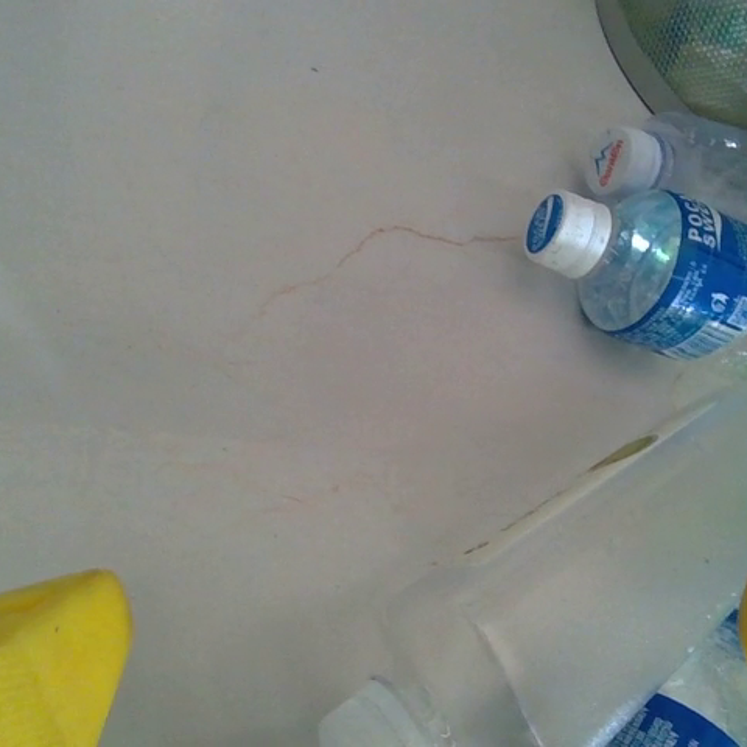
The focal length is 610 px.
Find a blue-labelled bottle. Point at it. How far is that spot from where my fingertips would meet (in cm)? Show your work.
Where the fingertips would meet: at (432, 600), depth ≈ 9.4 cm
Blue-labelled bottle: at (679, 279), depth ≈ 22.8 cm
Ahead = object depth − fingertip depth = 22.8 − 9.4 = 13.4 cm
Right of the fingertips ≈ 9.4 cm
Down from the fingertips ≈ -7.0 cm
Total distance = √(ahead² + right² + down²) = √(13.4² + 9.4² + (-7.0)²) = 17.8 cm
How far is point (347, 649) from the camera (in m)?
0.185
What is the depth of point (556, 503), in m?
0.182
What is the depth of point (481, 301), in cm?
25.4
